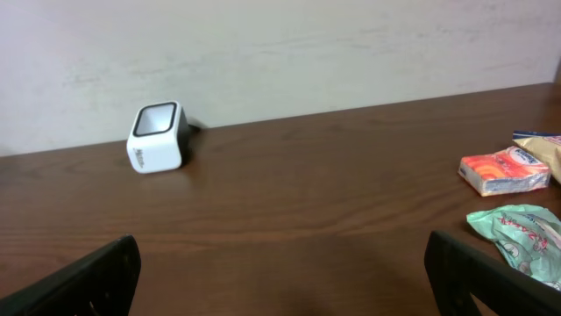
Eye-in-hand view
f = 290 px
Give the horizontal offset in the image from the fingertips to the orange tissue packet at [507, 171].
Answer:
Right: 10.8 inches.
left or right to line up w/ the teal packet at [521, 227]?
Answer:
Right.
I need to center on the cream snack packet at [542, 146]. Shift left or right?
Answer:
Right.
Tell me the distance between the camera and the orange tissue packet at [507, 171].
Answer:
Approx. 13.3 inches.
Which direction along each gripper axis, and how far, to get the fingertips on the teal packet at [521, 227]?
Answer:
Right: 8.7 inches / down: 3.7 inches / forward: 5.3 inches.
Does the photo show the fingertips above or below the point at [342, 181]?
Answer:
Below.
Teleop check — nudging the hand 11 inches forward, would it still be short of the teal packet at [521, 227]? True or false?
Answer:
False.
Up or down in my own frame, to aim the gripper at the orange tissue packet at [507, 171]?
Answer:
Down.
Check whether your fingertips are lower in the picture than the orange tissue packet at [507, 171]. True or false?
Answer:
True.
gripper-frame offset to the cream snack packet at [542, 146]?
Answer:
Right: 12.9 inches / down: 2.5 inches / forward: 10.1 inches.
